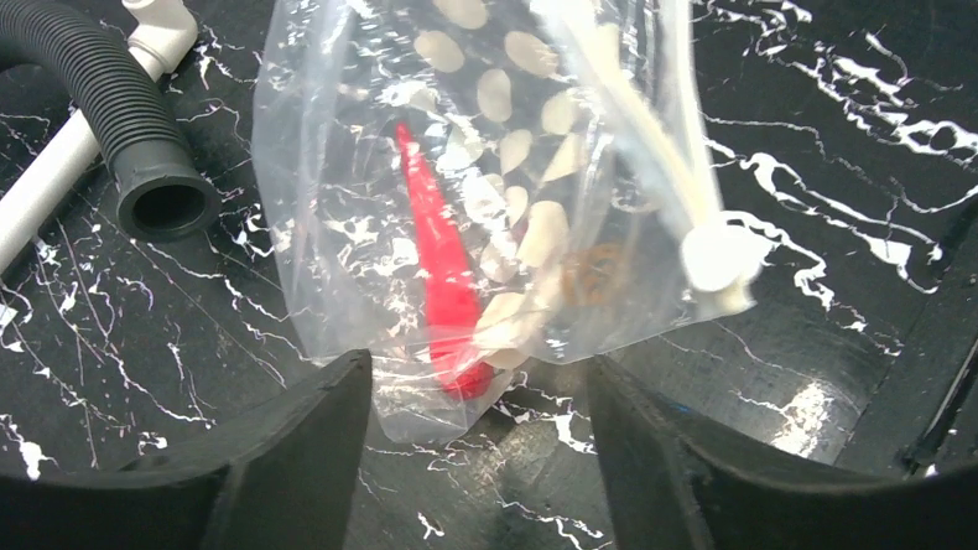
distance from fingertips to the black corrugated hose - 41.6 cm
